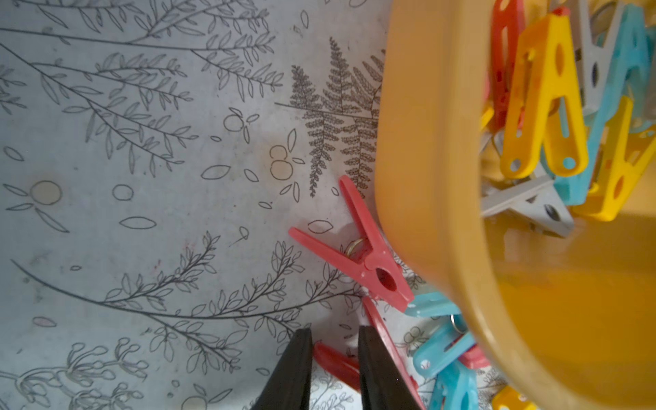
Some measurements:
how much to nudge the hand left or right for the grey clothespin near (543,207)
Reply in plain English.
Answer:
94 millimetres right to line up with the grey clothespin near (543,207).
For the red clothespin near (372,267), what's the left/right correction for the gripper? Reply in plain English.
Answer:
Close to 17 millimetres right.
how far is the hand from the yellow clothespin near (545,80) at the finger tips
Reply in plain English.
Answer:
About 122 millimetres.
How far does the hand have to reach forward to get level with the grey clothespin near (543,207)? Reply in plain English.
Answer:
The grey clothespin near (543,207): 28 millimetres.
Along the approach direction, how far must the gripper still advance to reach the red clothespin near (372,267)? Reply in plain English.
Answer:
That'd be 8 millimetres.
